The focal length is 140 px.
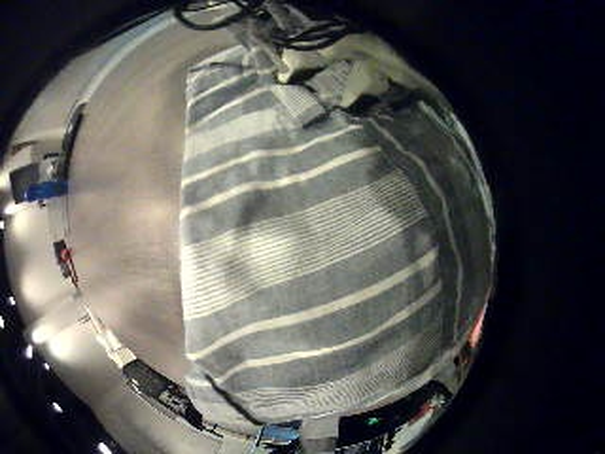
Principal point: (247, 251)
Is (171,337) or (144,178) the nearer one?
(144,178)

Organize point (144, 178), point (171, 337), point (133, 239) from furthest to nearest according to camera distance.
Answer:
point (171, 337) → point (133, 239) → point (144, 178)

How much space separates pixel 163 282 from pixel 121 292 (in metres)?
0.13

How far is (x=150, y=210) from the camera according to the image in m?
0.10

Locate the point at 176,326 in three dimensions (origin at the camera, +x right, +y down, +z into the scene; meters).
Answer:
(-0.077, 0.082, 0.135)

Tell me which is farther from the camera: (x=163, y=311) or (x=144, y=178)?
(x=163, y=311)

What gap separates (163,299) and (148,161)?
13.3 centimetres

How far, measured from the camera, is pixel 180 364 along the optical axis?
0.17 metres

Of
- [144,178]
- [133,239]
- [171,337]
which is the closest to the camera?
[144,178]

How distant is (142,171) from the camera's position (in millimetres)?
97

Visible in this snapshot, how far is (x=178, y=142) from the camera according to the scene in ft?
0.26

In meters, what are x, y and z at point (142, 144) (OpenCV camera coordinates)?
(-0.096, -0.099, 0.091)

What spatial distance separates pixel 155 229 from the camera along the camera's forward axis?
0.11 meters

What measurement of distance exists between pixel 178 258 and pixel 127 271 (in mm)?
103

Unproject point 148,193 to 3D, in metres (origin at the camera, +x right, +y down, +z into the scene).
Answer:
(-0.083, -0.050, 0.101)

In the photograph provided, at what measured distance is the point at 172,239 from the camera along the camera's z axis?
10.3 cm

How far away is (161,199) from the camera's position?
0.319ft

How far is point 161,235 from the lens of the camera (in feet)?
0.35

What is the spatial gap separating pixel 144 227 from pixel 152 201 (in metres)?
0.03

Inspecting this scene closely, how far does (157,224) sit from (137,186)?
4.8 centimetres

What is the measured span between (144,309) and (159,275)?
0.08 m

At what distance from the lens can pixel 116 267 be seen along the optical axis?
0.15 meters
